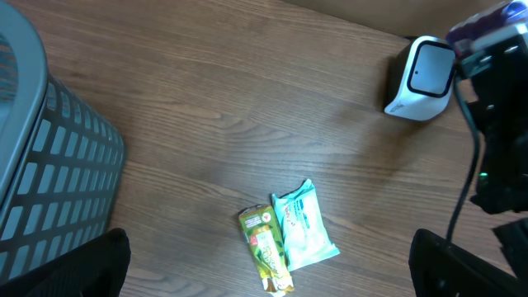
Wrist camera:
- What distance along the pointing axis separates the jaws from the green packet located at column 257, row 217 in cm? Round it. Say it as you would aloud.
- twenty-six centimetres
- The grey basket located at column 61, row 143 sideways from the fingers: how far in cm? Round it. Say it as you would aloud.
- nineteen centimetres left
- Gripper needs to go left or right to reach the green packet located at column 257, row 217?
- left
